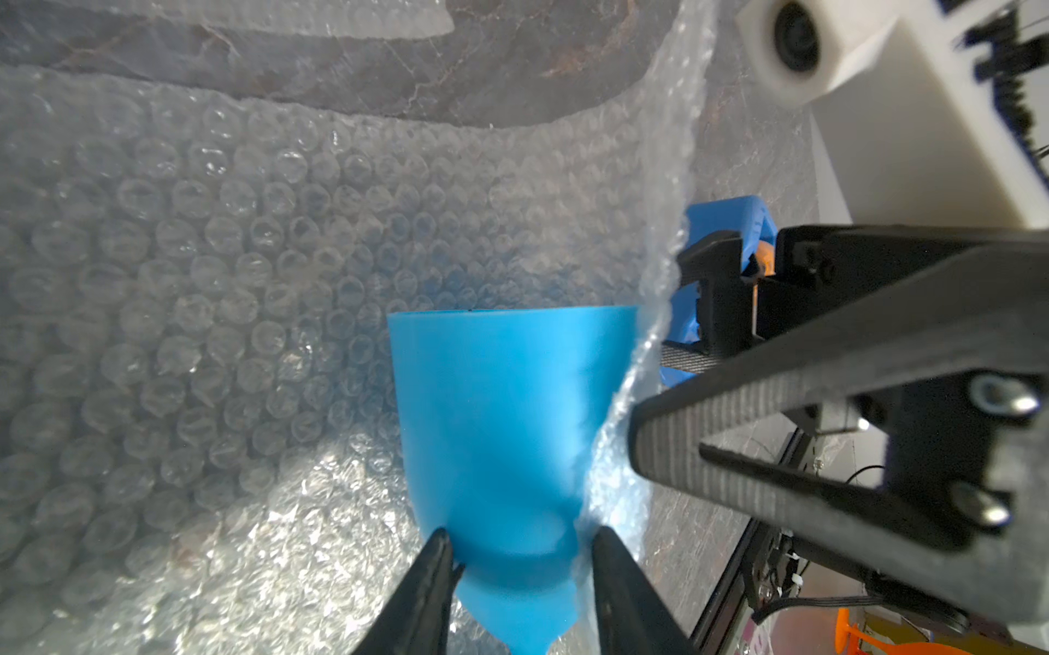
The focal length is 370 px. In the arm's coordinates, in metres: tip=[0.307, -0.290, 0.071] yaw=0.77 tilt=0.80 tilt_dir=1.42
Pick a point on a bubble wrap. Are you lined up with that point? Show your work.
Bubble wrap: pixel (220, 237)
Spot straight below the gripper: (521, 538)
Error right in the image ≈ -0.060 m
Error up in the image ≈ 0.076 m
Image right, in the arm's axes = (cos(yaw), sin(yaw)) = (cos(0.77), sin(0.77)) = (0.718, 0.696)
Image up, in the arm's axes = (-sin(yaw), cos(yaw)) = (-0.696, 0.718)
Move = error right × image right + error up × image up = -0.060 × (0.718, 0.696) + 0.076 × (-0.696, 0.718) = (-0.096, 0.013) m
New position = tip + move = (0.307, -0.290) + (-0.096, 0.013) = (0.211, -0.277) m
Distance to move = √((-0.096)² + 0.013²) = 0.097 m
Lined up (within 0.02 m)? 0.097 ≥ 0.02, so no
